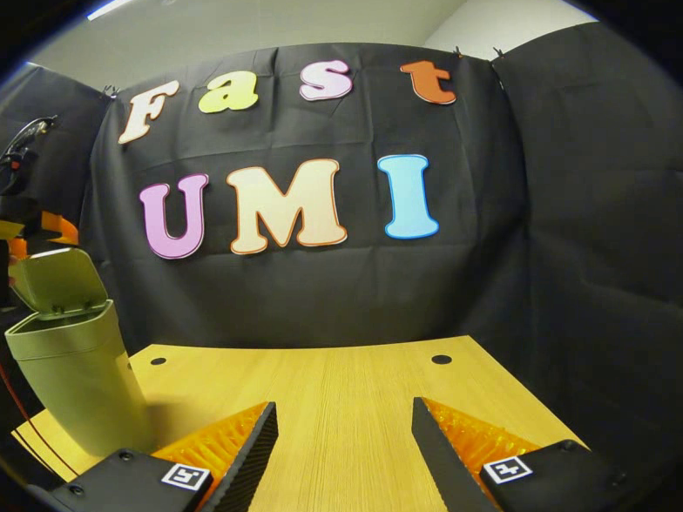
Query: which one is more distant the point at <409, 447> or the point at <145, 302>
Result: point at <145, 302>
Query: What is the depth value of the point at <244, 135>? Measure in inches. Just the number.
Result: 33.6
Query: Find the real distance, not the image one, between the point at <513, 199> and the point at <244, 135>. Measure in inches. Just the number.
Result: 34.8
Query: How far is the point at <538, 293> from where the picture was taken? Measure in inches. Just the number.
Result: 29.5
Query: Give the depth of the point at <129, 250> relative to the camera. Measure in inches. Just the number.
Result: 33.7
Query: Estimate the distance between the camera and the point at <135, 421>. Measure in inches. Just the number.
Result: 10.9
